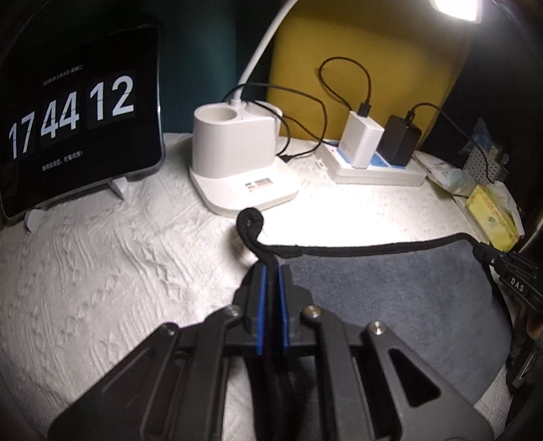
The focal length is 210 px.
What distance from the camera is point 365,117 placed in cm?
21.1

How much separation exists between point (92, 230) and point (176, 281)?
10.2 centimetres

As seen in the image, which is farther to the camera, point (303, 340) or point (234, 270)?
point (234, 270)

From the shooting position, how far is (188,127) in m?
0.254

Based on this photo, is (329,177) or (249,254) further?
(329,177)

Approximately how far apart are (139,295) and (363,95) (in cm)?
33.6

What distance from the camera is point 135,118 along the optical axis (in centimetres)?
16.3

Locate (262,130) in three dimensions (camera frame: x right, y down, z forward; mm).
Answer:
(-8, -84, 185)

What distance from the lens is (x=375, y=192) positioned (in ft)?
0.800

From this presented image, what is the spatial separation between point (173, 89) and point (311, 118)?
0.187 m

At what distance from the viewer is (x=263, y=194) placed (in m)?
0.194

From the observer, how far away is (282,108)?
25.3 cm

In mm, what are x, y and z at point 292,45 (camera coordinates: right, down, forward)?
(26, -208, 184)

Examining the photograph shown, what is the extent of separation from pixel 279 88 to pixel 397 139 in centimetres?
18.0

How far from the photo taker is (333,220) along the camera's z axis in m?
0.196

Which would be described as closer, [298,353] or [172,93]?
[298,353]

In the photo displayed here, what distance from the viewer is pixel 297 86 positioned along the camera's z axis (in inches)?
9.01
